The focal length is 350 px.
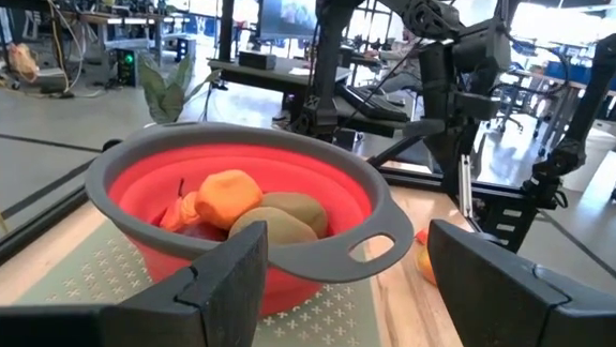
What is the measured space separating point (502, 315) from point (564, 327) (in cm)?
1.6

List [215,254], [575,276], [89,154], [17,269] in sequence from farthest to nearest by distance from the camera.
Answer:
1. [89,154]
2. [575,276]
3. [17,269]
4. [215,254]

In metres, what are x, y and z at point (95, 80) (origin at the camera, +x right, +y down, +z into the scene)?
(-2.769, -1.212, 4.535)

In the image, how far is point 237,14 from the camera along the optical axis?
1.314 meters

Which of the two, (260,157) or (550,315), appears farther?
(260,157)

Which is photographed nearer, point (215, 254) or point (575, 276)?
point (215, 254)

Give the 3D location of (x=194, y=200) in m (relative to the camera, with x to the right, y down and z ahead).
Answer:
(-0.082, 0.020, 0.253)

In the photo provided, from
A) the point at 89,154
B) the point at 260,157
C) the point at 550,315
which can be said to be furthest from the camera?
the point at 89,154

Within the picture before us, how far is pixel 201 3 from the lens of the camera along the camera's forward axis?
17.015 feet

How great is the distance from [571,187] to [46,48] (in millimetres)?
6289

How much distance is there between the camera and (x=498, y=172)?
3336mm

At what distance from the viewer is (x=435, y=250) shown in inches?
3.93

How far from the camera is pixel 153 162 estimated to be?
0.283m

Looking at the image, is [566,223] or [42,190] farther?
[566,223]

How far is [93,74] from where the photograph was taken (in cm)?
453.6

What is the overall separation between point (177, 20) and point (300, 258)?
19.803 feet

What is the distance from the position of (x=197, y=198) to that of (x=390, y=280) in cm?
38.0

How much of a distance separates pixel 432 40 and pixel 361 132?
2.400 feet

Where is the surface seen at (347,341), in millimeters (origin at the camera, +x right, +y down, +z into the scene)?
(47, 197, 406)

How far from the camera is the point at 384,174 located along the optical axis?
87.2 centimetres

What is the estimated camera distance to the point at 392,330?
0.431 m

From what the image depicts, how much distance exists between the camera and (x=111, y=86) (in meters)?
4.596

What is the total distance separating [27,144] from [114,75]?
2254 millimetres
